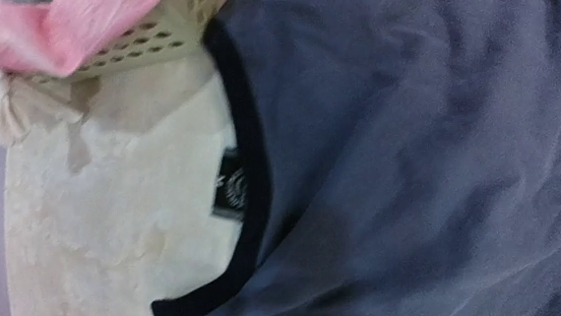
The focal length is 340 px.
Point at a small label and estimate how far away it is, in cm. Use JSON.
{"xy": [230, 198], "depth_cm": 19.3}
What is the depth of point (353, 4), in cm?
17.8
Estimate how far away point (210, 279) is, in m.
0.194
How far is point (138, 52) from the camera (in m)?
0.187
